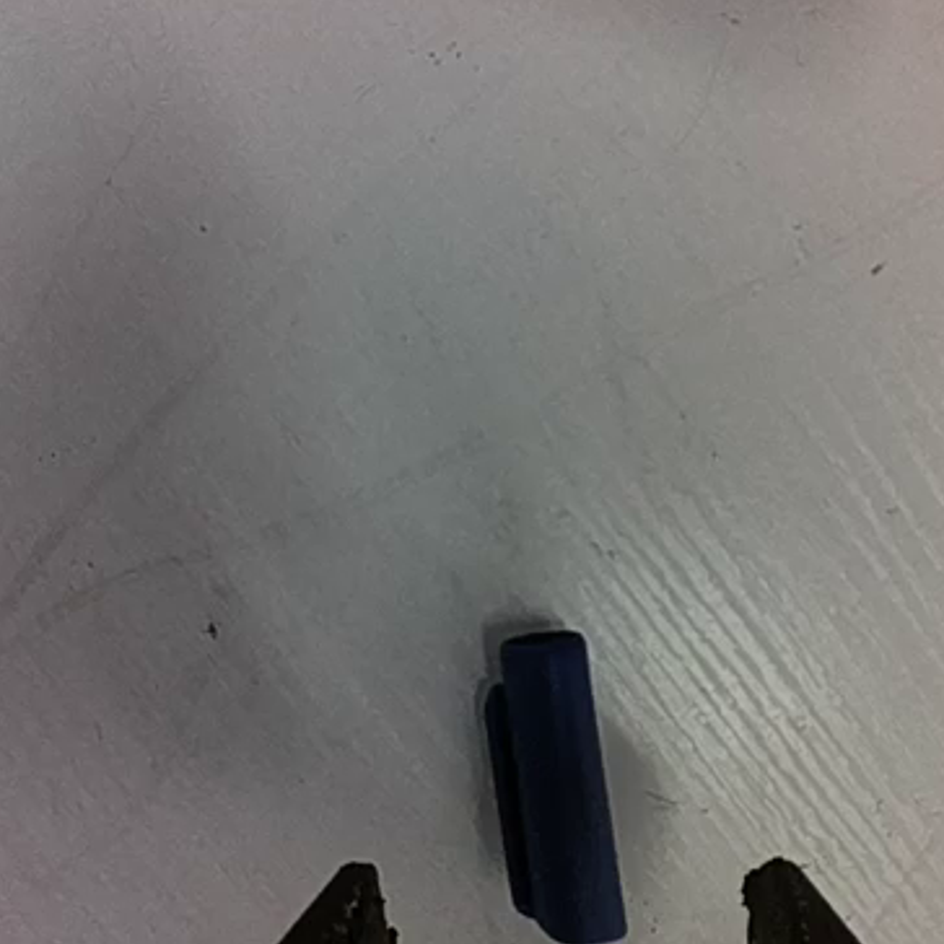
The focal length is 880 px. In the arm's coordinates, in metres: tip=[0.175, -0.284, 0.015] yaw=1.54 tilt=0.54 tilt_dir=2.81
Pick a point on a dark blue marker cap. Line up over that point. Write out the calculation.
Dark blue marker cap: at (540, 711)
Where the gripper would land: (565, 857)
Offset right in the picture ≈ -0.004 m
Offset up in the picture ≈ 0.020 m
Picture right, in the arm's axes = (cos(yaw), sin(yaw)) = (cos(1.54), sin(1.54)) = (0.031, 1.000)
Picture up, in the arm's axes = (-sin(yaw), cos(yaw)) = (-1.000, 0.031)
Move = offset right · picture right + offset up · picture up = -0.004 · (0.031, 1.000) + 0.020 · (-1.000, 0.031) = (-0.020, -0.003) m
Goal = tip + move = (0.175, -0.284) + (-0.020, -0.003) = (0.155, -0.287) m
Distance to move = √((-0.020)² + (-0.003)²) = 0.02022 m
Already lined up (within 0.02 m)? 0.02022 ≥ 0.02, so no
